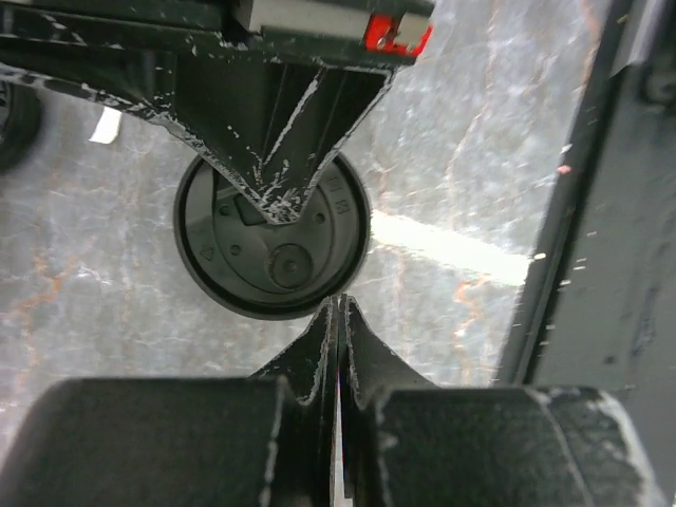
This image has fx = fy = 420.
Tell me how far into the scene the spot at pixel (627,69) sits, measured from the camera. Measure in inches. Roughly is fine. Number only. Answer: 12
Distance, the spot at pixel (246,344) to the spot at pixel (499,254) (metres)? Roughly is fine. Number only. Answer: 0.18
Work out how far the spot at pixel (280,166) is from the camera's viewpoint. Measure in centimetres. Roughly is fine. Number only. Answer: 14
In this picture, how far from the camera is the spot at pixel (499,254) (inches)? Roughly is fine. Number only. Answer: 11
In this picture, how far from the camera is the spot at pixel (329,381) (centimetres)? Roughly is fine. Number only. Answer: 8
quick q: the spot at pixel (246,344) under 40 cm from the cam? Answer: Yes.
